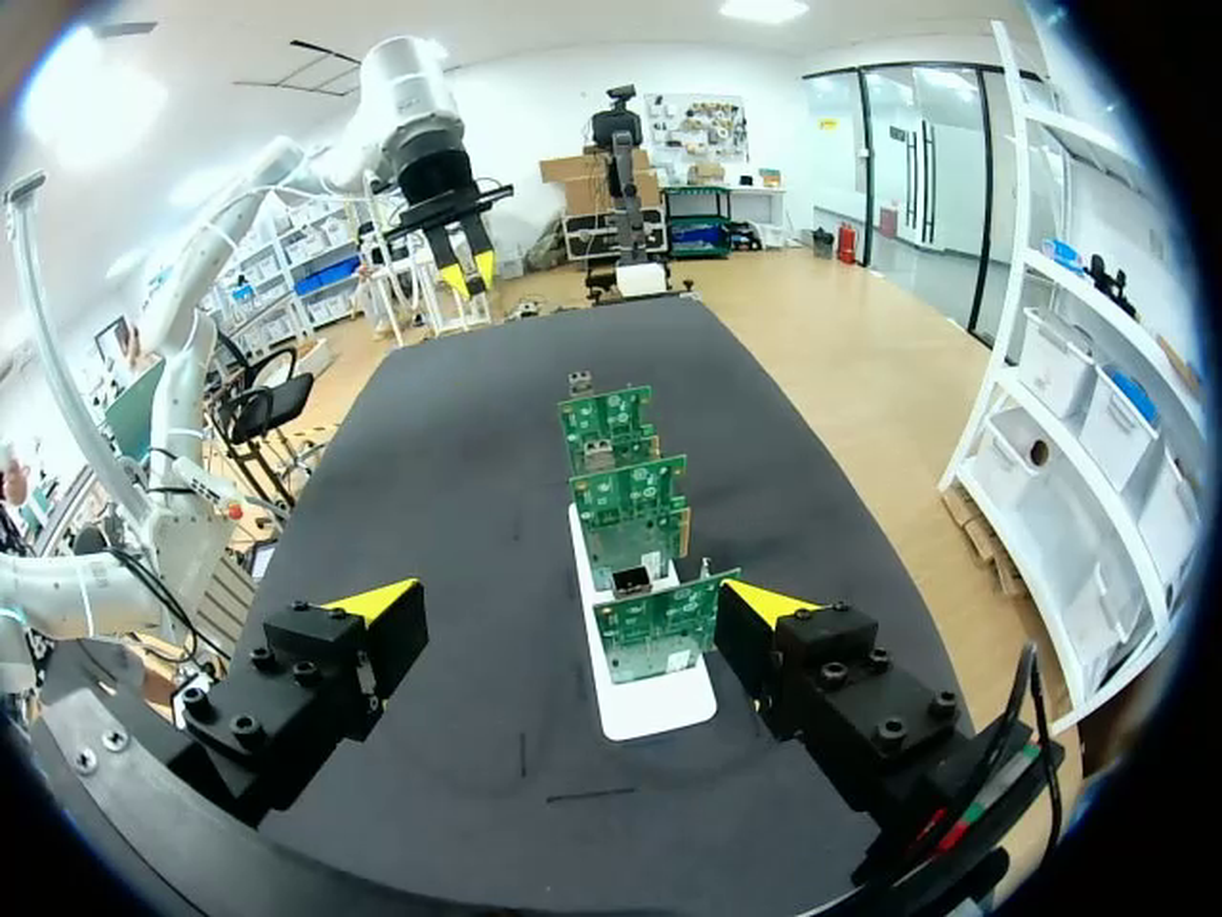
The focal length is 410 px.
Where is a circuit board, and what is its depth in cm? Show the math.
Position in the image: (617, 430)
Edges: (566, 439), (645, 424)
Size in the image = sqrt((645 - 566)**2 + (439 - 424)**2) = 80 px
Actual size ~ 5.7 cm
Depth = focal length * actual size / size in the image = 410 * 5.7 / 80 = 29.2 cm
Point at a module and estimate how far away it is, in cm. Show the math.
Position in the image: (634, 514)
Edges: (584, 537), (689, 516)
Size in the image = sqrt((689 - 584)**2 + (537 - 516)**2) = 107 px
Actual size ~ 6.7 cm
Depth = focal length * actual size / size in the image = 410 * 6.7 / 107 = 25.7 cm
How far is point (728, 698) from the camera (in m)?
0.230
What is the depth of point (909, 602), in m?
0.239
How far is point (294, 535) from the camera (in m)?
0.414
